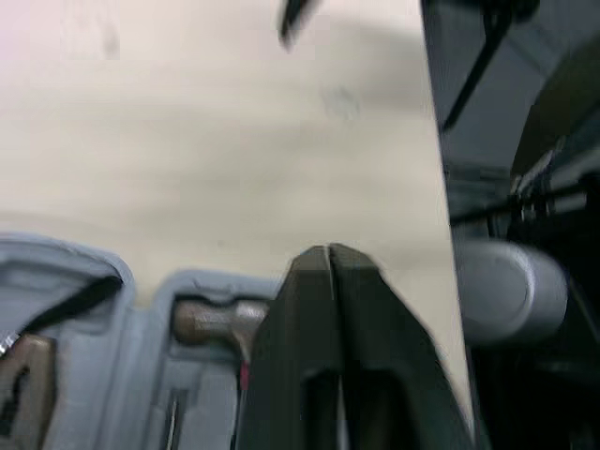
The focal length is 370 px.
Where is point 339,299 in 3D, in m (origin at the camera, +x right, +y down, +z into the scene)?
(0.007, 0.014, 0.071)

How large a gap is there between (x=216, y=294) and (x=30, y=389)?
76 millimetres

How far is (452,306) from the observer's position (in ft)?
0.659

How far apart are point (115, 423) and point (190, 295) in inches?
2.13

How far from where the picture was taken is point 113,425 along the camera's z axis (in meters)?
0.137

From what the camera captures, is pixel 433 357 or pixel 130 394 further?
pixel 130 394

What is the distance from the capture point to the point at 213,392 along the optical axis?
0.152m

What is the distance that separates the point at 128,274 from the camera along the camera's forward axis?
0.159 metres

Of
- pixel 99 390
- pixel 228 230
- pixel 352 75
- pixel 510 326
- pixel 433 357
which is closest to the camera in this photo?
pixel 433 357

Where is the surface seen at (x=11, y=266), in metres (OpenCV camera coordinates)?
(-0.117, 0.017, 0.145)

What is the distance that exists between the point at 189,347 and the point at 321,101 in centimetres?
15.3

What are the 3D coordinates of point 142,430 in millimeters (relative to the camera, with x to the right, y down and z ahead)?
(-62, 79, 140)

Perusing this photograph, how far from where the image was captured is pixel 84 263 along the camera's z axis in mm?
153

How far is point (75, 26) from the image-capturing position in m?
0.197

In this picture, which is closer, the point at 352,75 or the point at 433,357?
the point at 433,357

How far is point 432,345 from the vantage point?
6.2 cm

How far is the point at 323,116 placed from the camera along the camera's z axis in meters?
0.218

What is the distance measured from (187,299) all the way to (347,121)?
0.137 meters

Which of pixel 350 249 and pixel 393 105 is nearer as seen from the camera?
pixel 350 249

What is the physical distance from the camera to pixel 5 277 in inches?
5.70

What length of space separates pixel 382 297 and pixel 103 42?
0.212 m

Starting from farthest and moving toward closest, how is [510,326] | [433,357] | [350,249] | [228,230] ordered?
[510,326] → [228,230] → [350,249] → [433,357]

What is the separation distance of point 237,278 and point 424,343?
0.373ft
